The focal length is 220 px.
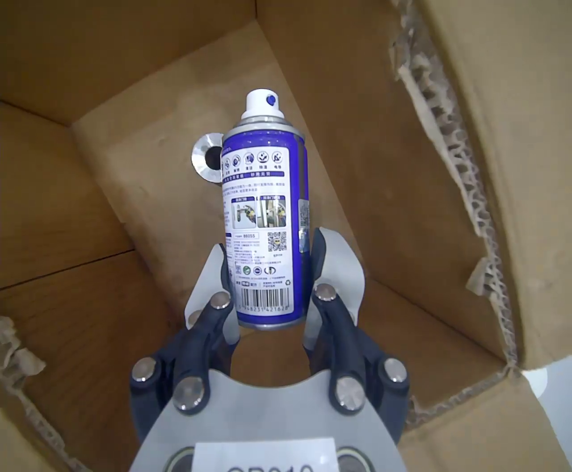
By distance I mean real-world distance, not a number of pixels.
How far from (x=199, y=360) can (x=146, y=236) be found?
0.203 metres

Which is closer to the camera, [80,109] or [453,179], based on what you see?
[453,179]

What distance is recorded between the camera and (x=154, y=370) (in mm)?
63

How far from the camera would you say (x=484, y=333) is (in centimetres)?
10.0

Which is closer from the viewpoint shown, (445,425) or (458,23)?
(458,23)

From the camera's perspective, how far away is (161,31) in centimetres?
16.0

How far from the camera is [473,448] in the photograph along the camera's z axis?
9.0 cm

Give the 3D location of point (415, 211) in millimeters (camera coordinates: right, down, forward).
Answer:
(74, -13, 114)

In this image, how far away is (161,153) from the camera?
216 mm

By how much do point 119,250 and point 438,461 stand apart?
10.81 inches

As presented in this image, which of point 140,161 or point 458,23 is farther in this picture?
point 140,161

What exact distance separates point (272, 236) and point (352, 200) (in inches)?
4.75

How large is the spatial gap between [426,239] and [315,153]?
141 mm

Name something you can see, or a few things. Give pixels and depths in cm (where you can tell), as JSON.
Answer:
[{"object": "metal ring", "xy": [206, 156]}, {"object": "spray can", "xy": [264, 191], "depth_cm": 9.5}]

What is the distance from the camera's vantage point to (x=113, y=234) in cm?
20.7

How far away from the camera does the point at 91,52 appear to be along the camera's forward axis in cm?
14.7

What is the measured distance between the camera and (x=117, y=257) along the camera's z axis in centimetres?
20.0

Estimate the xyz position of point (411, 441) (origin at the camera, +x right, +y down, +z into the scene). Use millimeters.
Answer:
(64, 97, 96)
